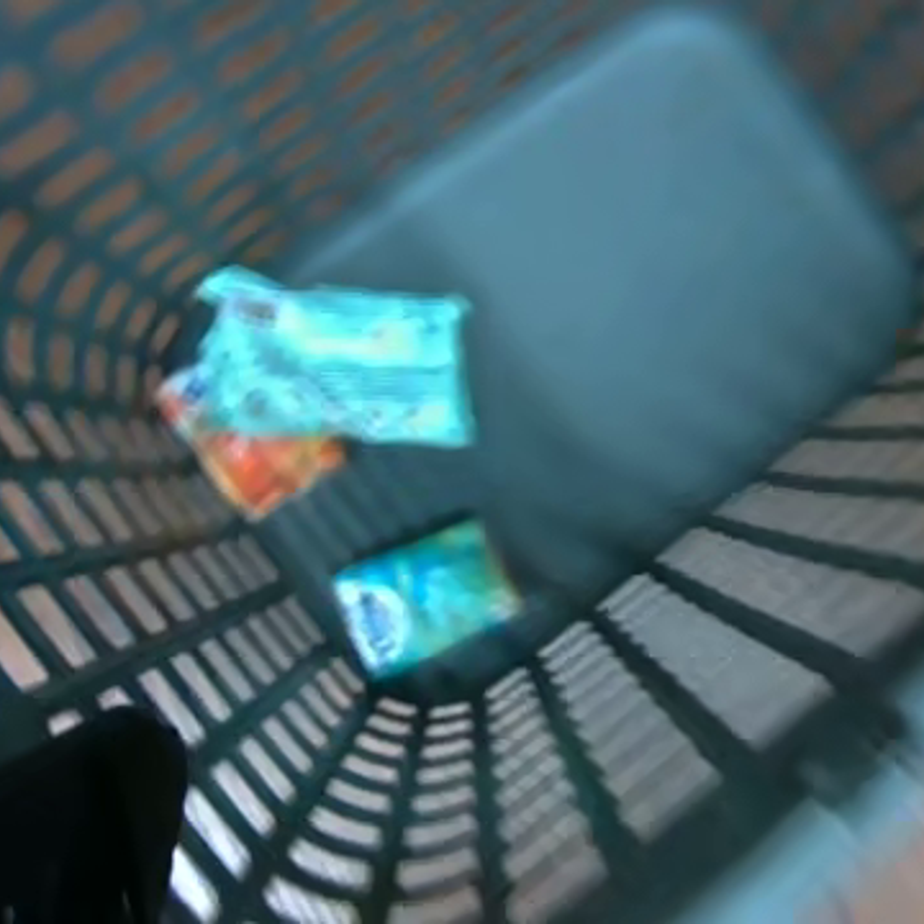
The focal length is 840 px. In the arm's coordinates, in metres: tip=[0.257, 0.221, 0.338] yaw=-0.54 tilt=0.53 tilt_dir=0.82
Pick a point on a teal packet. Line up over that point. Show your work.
Teal packet: at (427, 594)
Spot straight below the gripper: (489, 576)
Offset right in the image ≈ -0.028 m
Offset up in the image ≈ -0.008 m
Image right, in the arm's axes = (cos(yaw), sin(yaw)) = (cos(-0.54), sin(-0.54)) = (0.858, -0.514)
Image up, in the arm's axes = (-sin(yaw), cos(yaw)) = (0.514, 0.858)
Move = offset right × image right + offset up × image up = -0.028 × (0.858, -0.514) + (-0.008) × (0.514, 0.858) = (-0.028, 0.008) m
Target = tip + move = (0.257, 0.221) + (-0.028, 0.008) = (0.229, 0.229) m
Length of the move = √((-0.028)² + 0.008²) = 0.029 m
Lined up already (within 0.02 m)? 0.029 ≥ 0.02, so no
